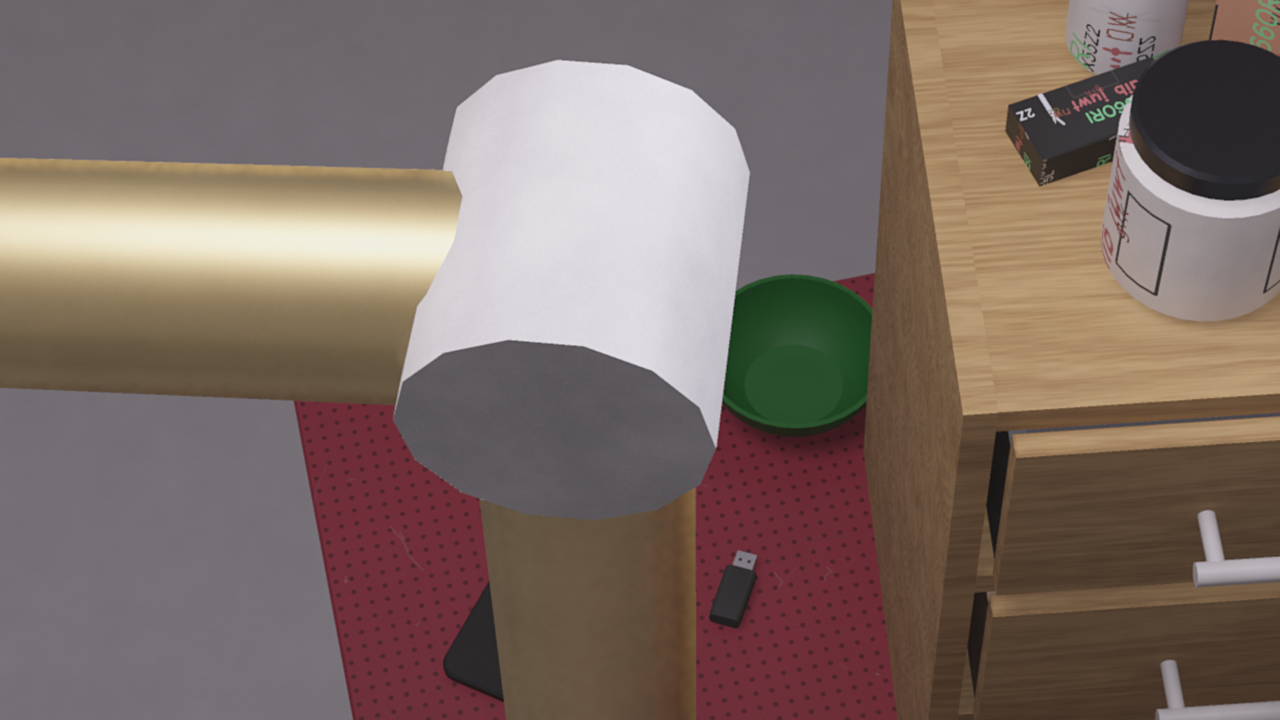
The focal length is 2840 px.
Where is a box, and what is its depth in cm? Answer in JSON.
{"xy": [1072, 123], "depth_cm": 126.5}
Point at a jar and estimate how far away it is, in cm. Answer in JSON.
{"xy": [1198, 183], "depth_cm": 115.1}
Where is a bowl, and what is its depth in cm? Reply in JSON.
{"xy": [797, 355], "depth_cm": 173.6}
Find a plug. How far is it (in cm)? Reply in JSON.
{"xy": [734, 591], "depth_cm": 163.5}
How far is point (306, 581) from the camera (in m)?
2.425
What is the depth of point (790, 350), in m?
1.738
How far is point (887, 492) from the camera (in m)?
1.566
